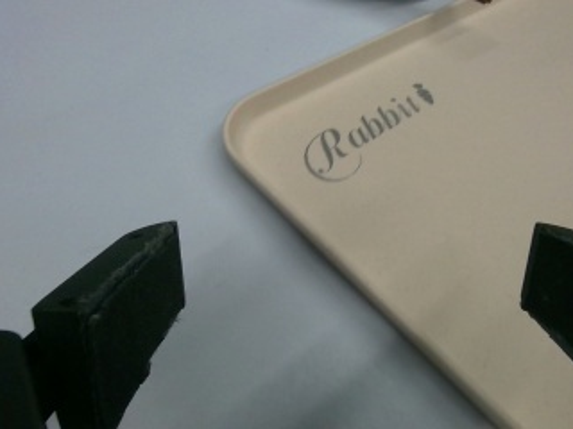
**From the viewpoint of this shot, is point 27,29 under 10 cm away?**
Nope

**What is the Euclidean distance between point 391,370 and point 171,161?**
About 14.4 cm

**What's the distance from my viewpoint to point 292,310?**
About 15.6 cm

